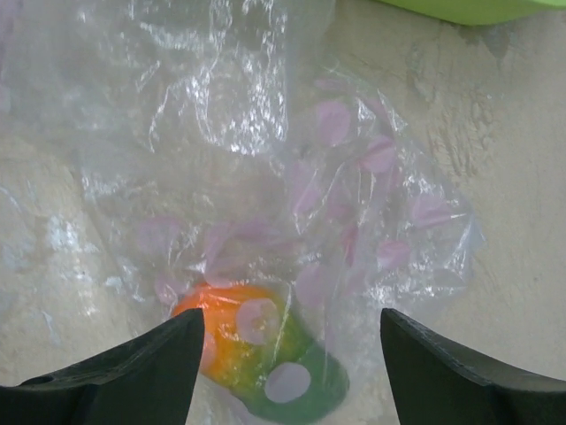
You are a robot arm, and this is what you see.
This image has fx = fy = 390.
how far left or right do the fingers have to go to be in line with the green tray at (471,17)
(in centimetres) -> right by 13.5
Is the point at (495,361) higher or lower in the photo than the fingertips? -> lower
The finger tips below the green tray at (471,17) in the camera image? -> yep
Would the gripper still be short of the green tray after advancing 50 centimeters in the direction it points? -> nope
